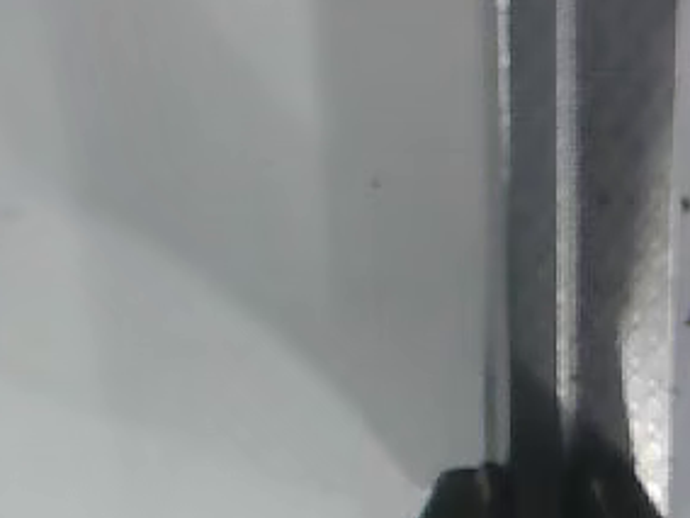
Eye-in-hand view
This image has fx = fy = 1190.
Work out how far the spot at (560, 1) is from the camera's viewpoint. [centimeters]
10.5cm
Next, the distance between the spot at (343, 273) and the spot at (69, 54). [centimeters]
3.2cm
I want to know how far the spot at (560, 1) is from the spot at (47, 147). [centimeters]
4.9cm
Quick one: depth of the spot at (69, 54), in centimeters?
11.1cm
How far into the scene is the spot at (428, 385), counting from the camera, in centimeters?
12.3cm
